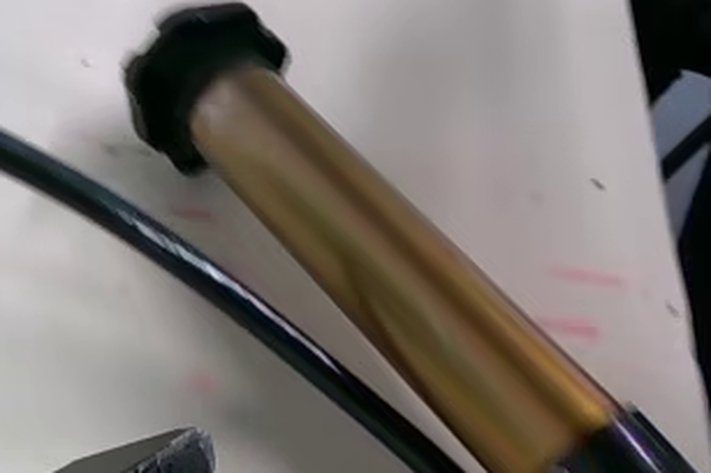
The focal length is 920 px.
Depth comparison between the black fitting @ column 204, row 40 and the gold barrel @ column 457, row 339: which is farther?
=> The black fitting
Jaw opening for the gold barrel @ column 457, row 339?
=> Roughly 1.0 in
